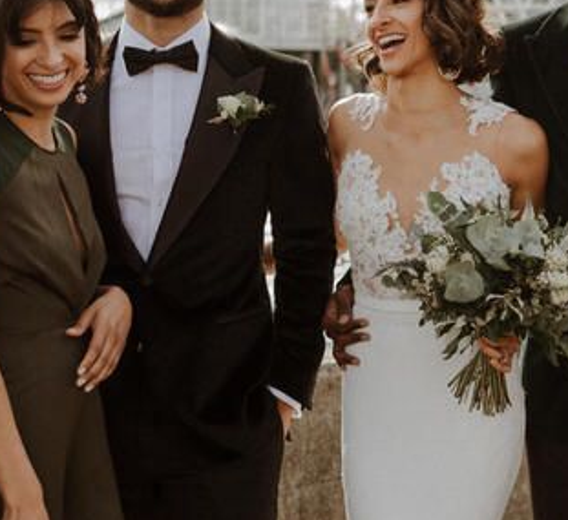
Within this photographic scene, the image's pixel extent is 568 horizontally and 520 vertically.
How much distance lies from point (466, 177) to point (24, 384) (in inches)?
52.8

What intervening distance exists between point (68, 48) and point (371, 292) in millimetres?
1182

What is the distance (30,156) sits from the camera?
11.7 feet

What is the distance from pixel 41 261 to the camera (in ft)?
11.6

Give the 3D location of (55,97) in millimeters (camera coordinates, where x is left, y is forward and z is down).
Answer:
(520, 3581, -370)

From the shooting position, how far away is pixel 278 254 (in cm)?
410

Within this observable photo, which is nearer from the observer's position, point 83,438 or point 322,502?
point 83,438

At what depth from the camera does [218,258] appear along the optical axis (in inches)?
154

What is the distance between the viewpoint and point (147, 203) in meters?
3.94

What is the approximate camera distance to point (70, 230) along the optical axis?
143 inches

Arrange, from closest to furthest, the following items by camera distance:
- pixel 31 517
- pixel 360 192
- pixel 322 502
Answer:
1. pixel 31 517
2. pixel 360 192
3. pixel 322 502

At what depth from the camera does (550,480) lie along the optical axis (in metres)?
4.35

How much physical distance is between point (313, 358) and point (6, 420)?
0.97 m

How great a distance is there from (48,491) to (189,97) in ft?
3.48

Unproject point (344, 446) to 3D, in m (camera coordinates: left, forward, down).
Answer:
(-0.17, 4.41, 0.51)

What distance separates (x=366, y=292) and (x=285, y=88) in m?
0.64

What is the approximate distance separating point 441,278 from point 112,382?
0.86 m

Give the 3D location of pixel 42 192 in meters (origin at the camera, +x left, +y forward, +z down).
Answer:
(0.54, 3.56, -0.15)

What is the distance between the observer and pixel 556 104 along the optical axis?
4.28 metres

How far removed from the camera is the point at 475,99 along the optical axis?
14.2 ft

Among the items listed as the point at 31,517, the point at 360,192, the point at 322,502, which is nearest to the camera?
the point at 31,517

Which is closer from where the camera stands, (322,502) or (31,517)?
(31,517)

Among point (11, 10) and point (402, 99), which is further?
point (402, 99)
